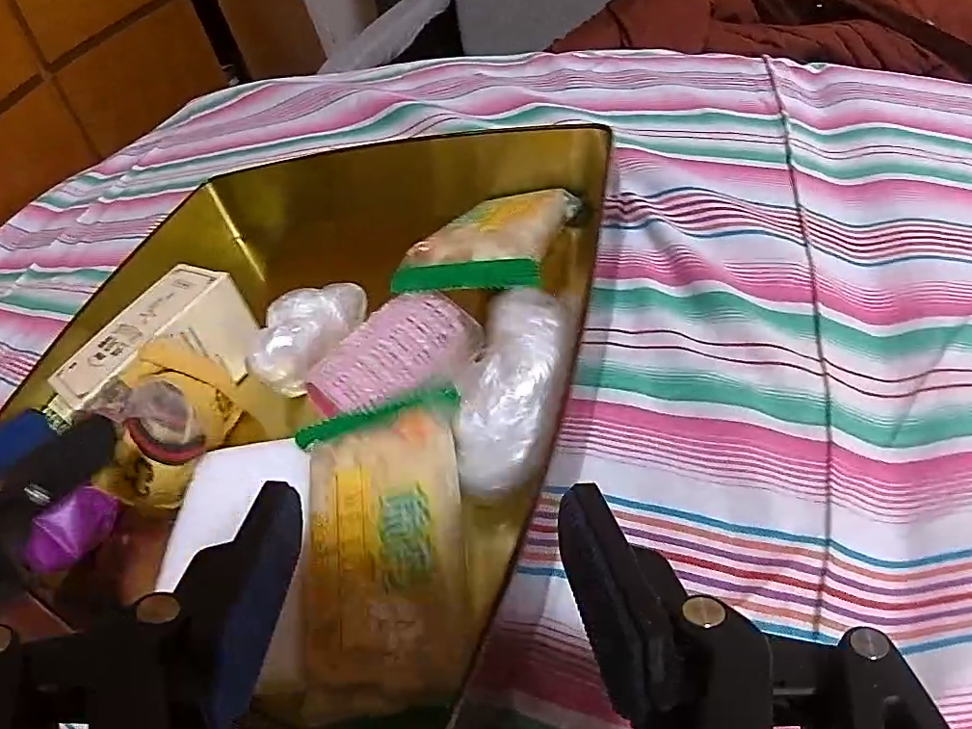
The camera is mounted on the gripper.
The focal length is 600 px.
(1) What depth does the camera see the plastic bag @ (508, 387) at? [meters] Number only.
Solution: 0.182
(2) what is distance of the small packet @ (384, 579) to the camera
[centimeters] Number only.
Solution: 15.5
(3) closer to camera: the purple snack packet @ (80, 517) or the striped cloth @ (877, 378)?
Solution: striped cloth
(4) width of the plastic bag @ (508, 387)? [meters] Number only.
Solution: 0.033
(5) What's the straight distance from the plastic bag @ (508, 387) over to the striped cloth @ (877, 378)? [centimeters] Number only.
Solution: 14.7
